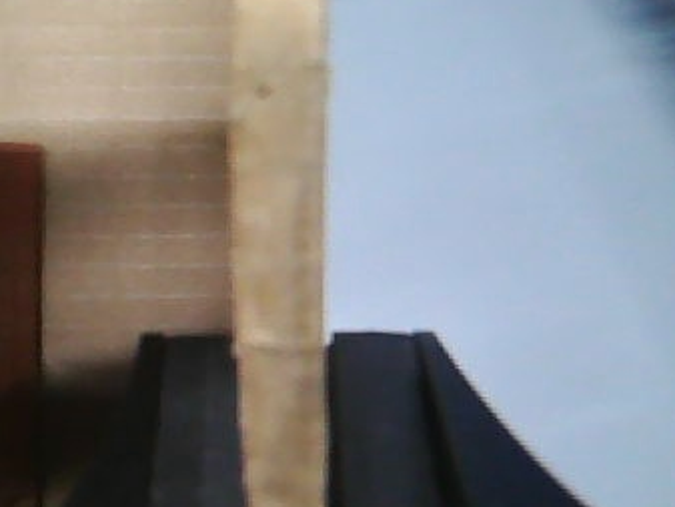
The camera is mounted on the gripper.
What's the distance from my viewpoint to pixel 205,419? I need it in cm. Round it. 9 centimeters
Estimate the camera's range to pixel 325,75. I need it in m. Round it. 0.07 meters
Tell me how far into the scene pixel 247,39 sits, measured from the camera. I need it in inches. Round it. 3 inches
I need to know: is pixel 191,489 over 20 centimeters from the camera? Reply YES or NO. NO
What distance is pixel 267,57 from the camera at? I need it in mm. 68 millimeters
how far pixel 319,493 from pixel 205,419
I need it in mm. 19 millimeters
